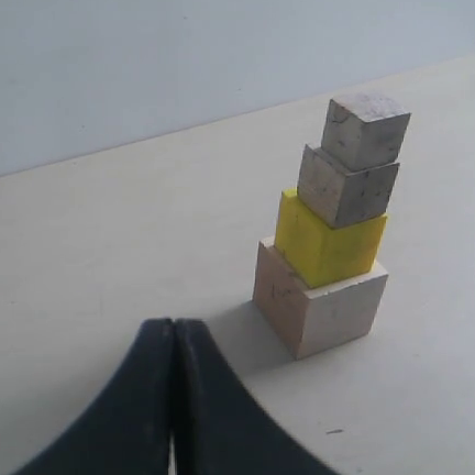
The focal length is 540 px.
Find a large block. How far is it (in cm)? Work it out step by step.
Position in the image: (318, 319)
Edge pixels: (254, 291), (374, 318)
Size in the image = sqrt((374 - 254)**2 + (318 - 291)**2) = 123 px
Real size ~ 10.9 cm
Distance = focal length * real size / size in the image = 540 * 10.9 / 123 = 47.9 cm
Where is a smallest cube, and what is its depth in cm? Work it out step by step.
Position in the image: (366, 124)
Edge pixels: (355, 169), (373, 93)
Size in the image = sqrt((373 - 355)**2 + (169 - 93)**2) = 78 px
Real size ~ 5.3 cm
Distance = focal length * real size / size in the image = 540 * 5.3 / 78 = 36.7 cm
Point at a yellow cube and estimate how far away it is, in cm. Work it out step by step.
Position in the image: (327, 255)
Edge pixels: (276, 230), (374, 258)
Size in the image = sqrt((374 - 276)**2 + (258 - 230)**2) = 102 px
Real size ~ 8.2 cm
Distance = focal length * real size / size in the image = 540 * 8.2 / 102 = 43.4 cm
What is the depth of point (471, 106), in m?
0.85
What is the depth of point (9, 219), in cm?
64.4
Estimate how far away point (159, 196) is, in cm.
67.8
